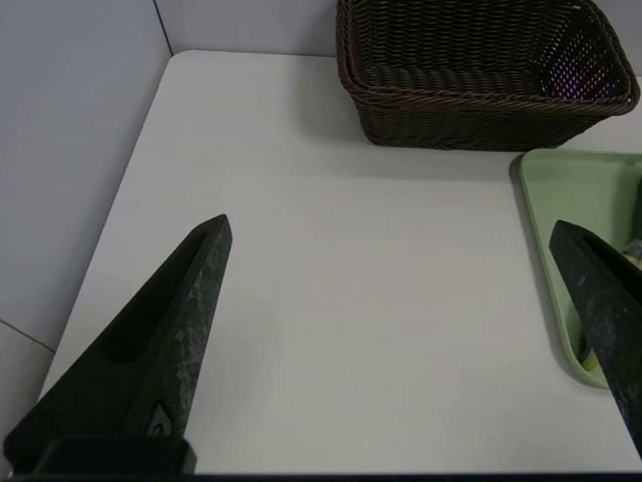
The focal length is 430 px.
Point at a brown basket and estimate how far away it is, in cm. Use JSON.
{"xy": [474, 74], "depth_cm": 56.0}
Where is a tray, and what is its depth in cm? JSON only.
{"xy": [578, 183], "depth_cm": 47.4}
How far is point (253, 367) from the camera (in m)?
0.351
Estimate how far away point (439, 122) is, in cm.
43.9
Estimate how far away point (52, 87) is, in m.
0.347
